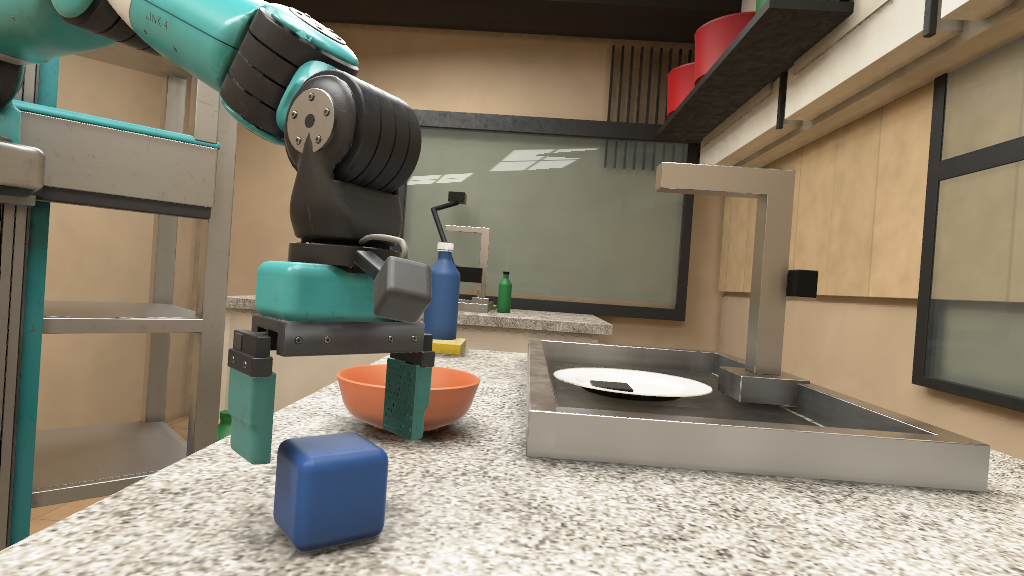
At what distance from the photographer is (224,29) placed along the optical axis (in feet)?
1.271

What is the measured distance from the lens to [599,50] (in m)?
3.718

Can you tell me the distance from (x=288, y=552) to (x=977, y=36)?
1922 millimetres

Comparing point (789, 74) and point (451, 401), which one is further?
point (789, 74)

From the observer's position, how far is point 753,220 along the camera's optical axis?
3.181 metres

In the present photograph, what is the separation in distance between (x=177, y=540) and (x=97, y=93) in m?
3.320

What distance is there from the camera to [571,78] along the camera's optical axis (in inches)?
146.63

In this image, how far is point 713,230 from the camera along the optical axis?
3.705m

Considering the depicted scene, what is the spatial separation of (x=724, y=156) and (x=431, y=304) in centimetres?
235.7

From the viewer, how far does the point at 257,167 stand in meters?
3.785

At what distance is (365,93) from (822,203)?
2511 millimetres

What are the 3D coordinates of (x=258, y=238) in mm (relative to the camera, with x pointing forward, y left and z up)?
(3787, 1637, 320)

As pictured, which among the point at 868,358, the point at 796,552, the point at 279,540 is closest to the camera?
the point at 279,540

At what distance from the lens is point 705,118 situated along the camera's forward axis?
3.098 metres

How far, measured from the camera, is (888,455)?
1.750 ft

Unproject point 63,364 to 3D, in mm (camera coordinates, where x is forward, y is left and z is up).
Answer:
(2780, 2126, -363)

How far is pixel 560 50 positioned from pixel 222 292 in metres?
3.195

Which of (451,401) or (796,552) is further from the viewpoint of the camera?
(451,401)

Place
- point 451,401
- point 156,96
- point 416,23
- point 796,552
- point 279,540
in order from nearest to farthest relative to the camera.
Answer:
point 279,540
point 796,552
point 451,401
point 156,96
point 416,23

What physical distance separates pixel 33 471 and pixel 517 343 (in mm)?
2007

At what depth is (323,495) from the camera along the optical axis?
0.331 metres

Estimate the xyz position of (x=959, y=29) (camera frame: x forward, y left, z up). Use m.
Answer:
(1.535, -1.172, 0.677)
